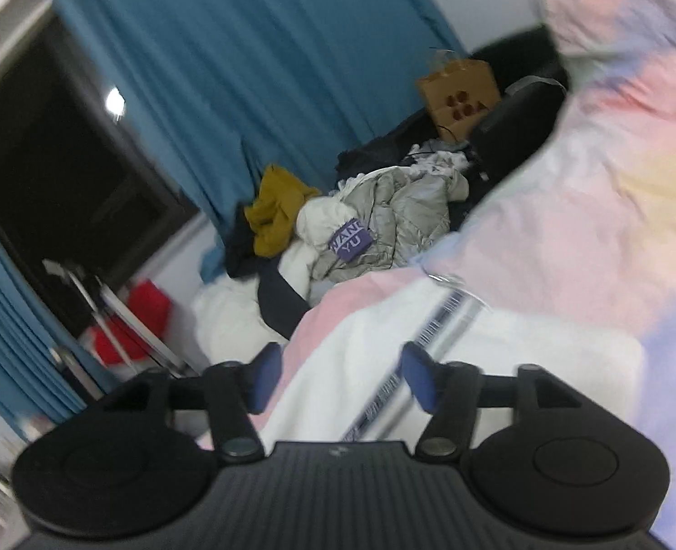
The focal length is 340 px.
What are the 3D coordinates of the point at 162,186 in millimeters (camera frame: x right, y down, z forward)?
(-818, -410, 1386)

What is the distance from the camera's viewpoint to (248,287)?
37.51 inches

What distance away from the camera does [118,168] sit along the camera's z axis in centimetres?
131.2

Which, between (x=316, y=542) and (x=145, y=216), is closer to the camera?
(x=316, y=542)

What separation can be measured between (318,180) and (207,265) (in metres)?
0.540

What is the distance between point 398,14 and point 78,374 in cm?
196.4

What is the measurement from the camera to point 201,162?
1.138 m

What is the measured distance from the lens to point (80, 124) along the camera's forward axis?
1.180 metres

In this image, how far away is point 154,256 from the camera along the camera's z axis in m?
1.327

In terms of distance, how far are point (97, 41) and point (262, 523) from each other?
1.630 m

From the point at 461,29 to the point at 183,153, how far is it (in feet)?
4.486

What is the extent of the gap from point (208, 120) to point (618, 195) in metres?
1.261

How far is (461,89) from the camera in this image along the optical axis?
1034mm

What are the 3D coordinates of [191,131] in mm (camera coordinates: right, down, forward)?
(-557, -543, 1110)

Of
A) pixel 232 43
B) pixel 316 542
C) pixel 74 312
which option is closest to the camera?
pixel 316 542

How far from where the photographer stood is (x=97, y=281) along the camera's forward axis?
100.5 centimetres

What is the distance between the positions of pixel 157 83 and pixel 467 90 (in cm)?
118.0

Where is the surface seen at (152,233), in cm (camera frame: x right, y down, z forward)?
(-86.1, -19.3, 139.0)

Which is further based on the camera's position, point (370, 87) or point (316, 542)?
point (370, 87)

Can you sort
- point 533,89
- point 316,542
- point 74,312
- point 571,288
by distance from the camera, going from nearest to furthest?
1. point 316,542
2. point 571,288
3. point 533,89
4. point 74,312

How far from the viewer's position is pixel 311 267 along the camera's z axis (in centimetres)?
84.7

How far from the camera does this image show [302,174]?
1282 mm
